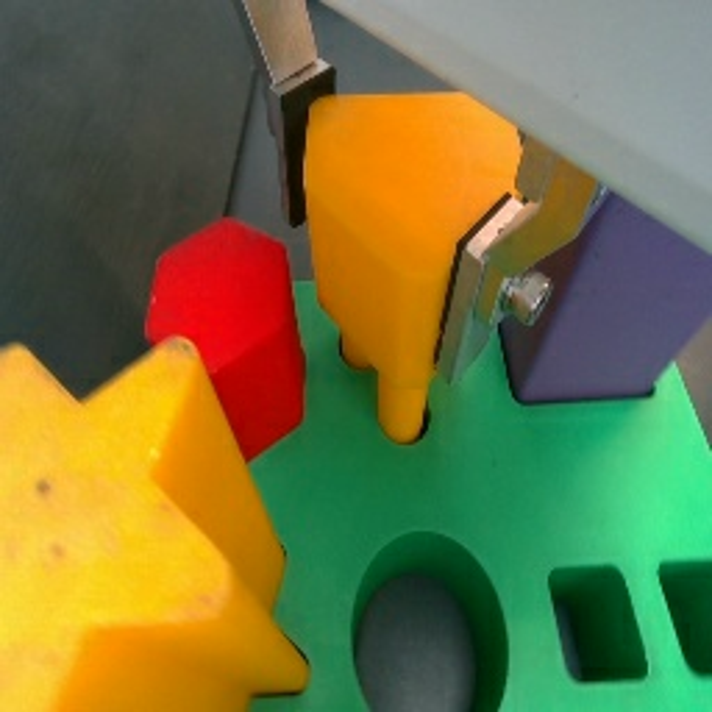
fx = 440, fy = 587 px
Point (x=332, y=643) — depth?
14.6 cm
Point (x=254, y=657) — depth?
8.6 cm
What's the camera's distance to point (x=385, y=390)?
16.5 cm
